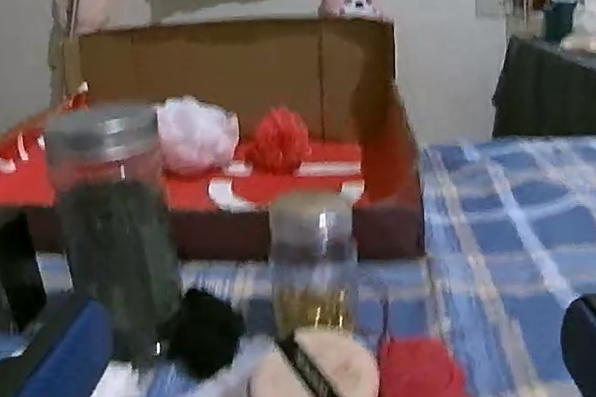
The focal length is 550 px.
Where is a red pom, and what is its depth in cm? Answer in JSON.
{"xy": [280, 148], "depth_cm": 51.7}
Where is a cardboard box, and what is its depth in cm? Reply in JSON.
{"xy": [320, 68], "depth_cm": 58.5}
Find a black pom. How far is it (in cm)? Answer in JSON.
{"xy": [201, 334], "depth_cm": 24.9}
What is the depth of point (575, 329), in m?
0.10
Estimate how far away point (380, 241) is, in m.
0.35
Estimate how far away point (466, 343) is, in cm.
26.1
